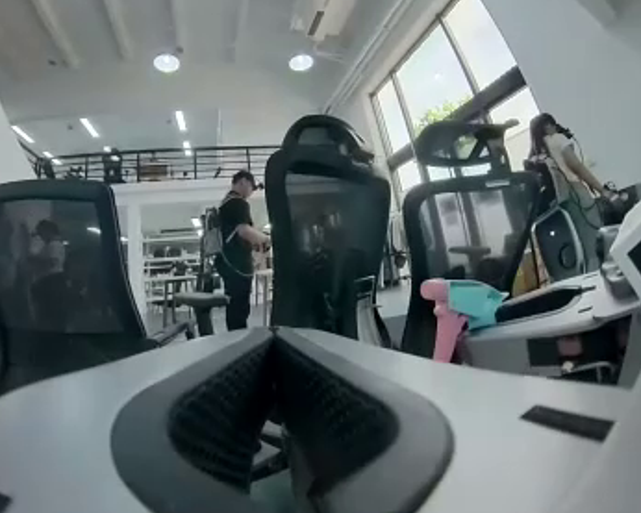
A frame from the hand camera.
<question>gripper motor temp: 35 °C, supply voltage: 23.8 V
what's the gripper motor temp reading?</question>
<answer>35 °C</answer>
<question>What's the depth of the spot at 238,50 in this frame?</question>
<answer>4.72m</answer>
<question>Can you tell me whether the spot at 63,115 or the point at 471,302 is closer to the camera?</question>
<answer>the point at 471,302</answer>
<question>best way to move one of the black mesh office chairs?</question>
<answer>Push it gently by the backrest.</answer>
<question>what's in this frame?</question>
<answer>A bright, high-ceilinged workspace with black mesh office chairs around white desks, a pink and teal object near the right-hand desk, and people in the background.</answer>
